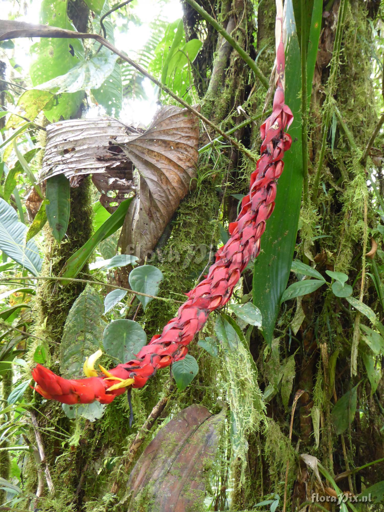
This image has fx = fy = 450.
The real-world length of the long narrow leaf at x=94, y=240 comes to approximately 18.0 cm.
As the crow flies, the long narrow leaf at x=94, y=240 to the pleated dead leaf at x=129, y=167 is 17.6 cm.
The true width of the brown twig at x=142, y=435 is 1.2 cm.
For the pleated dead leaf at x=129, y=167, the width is 28.1 cm.
